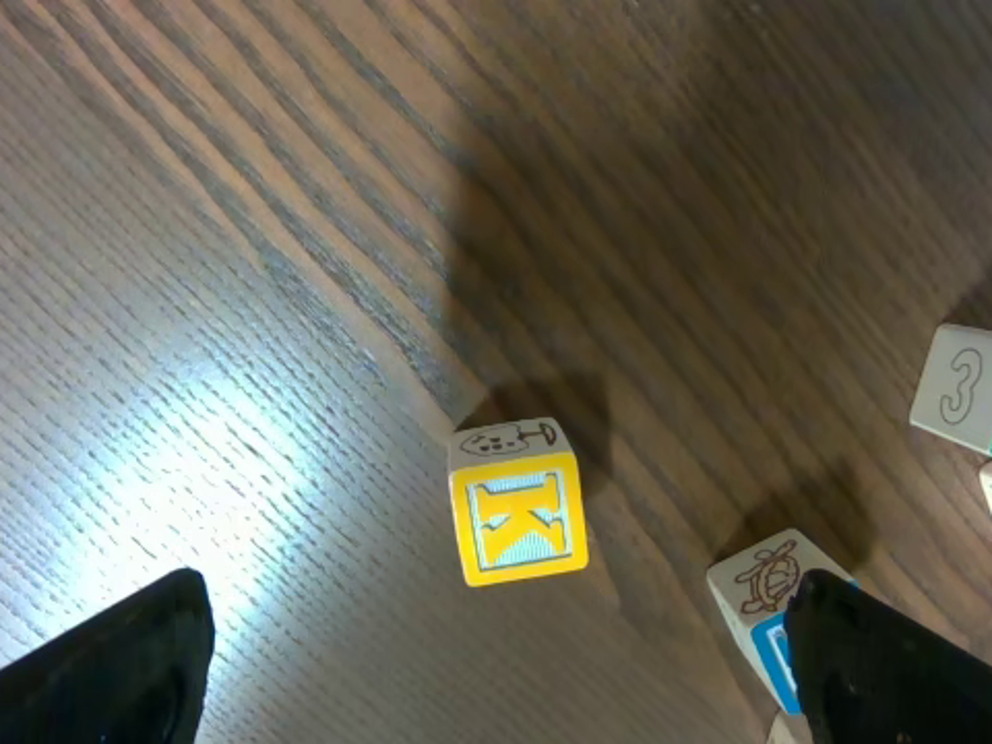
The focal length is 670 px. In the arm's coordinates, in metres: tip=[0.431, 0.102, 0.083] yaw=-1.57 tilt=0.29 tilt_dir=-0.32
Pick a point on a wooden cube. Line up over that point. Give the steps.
Wooden cube: pixel (515, 482)
Going straight down, the gripper lands at: (465, 474)
Error right in the image ≈ 0.011 m
Error up in the image ≈ -0.002 m
Image right, in the arm's axes = (cos(yaw), sin(yaw)) = (cos(-1.57), sin(-1.57)) = (0.001, -1.000)
Image up, in the arm's axes = (-sin(yaw), cos(yaw)) = (1.000, 0.001)
Move = error right * image right + error up * image up = 0.011 * (0.001, -1.000) + (-0.002) * (1.000, 0.001) = (-0.002, -0.011) m
Target = tip + move = (0.431, 0.102) + (-0.002, -0.011) = (0.429, 0.091) m
Distance to move = sqrt((-0.002)^2 + (-0.011)^2) = 0.011 m
Already lined up (within 0.02 m)? 0.011 < 0.02, so yes
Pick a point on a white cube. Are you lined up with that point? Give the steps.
White cube: pixel (753, 579)
Going straight down, the gripper lands at: (465, 474)
Error right in the image ≈ 0.080 m
Error up in the image ≈ -0.037 m
Image right, in the arm's axes = (cos(yaw), sin(yaw)) = (cos(-1.57), sin(-1.57)) = (0.001, -1.000)
Image up, in the arm's axes = (-sin(yaw), cos(yaw)) = (1.000, 0.001)
Move = error right * image right + error up * image up = 0.080 * (0.001, -1.000) + (-0.037) * (1.000, 0.001) = (-0.037, -0.080) m
Target = tip + move = (0.431, 0.102) + (-0.037, -0.080) = (0.394, 0.022) m
Distance to move = sqrt((-0.037)^2 + (-0.080)^2) = 0.088 m
Lined up (within 0.02 m)? 0.088 >= 0.02, so no
